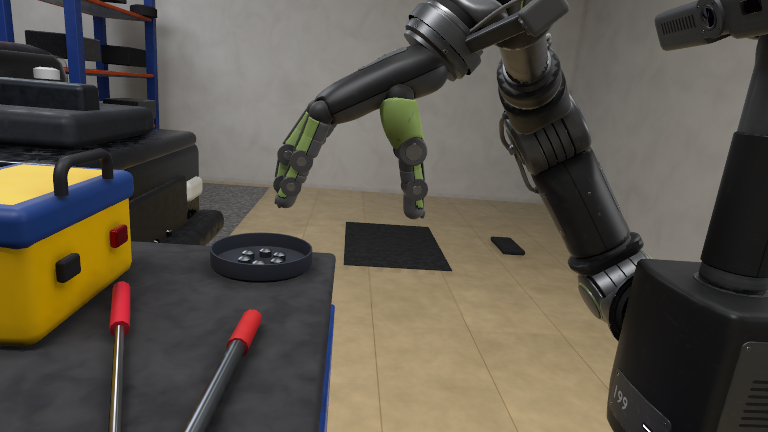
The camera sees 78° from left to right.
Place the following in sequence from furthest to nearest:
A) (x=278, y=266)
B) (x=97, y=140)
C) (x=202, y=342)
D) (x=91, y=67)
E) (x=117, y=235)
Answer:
(x=91, y=67)
(x=97, y=140)
(x=278, y=266)
(x=117, y=235)
(x=202, y=342)

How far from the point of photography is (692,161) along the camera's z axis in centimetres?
421.0

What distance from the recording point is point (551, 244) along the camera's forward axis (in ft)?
16.349

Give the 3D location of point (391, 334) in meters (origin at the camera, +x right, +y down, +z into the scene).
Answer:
(0.045, 0.705, 2.840)

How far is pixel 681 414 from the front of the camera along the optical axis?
484mm

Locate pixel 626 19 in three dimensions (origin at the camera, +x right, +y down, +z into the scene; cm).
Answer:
(273.7, -221.8, 539.1)

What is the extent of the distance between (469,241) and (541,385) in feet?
8.063

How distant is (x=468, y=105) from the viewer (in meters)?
6.569

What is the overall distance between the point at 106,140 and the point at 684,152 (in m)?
4.536

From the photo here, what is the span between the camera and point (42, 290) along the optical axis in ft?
1.922

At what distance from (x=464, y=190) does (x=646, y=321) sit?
641.4 cm

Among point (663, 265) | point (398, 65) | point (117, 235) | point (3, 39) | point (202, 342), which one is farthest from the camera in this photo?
point (3, 39)

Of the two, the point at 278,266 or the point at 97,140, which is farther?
the point at 97,140

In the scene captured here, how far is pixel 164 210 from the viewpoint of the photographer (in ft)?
8.754

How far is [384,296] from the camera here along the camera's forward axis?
3.359 meters

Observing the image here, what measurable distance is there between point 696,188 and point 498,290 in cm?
206.5

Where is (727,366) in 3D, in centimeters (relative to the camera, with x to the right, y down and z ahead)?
(32.1, 14.1, 44.7)

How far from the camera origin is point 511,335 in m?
2.957

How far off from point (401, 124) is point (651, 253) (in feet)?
16.666

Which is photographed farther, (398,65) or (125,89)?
(125,89)

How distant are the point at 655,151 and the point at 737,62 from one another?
43.69 inches

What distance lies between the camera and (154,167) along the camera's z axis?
8.438 ft

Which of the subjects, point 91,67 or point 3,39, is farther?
point 91,67
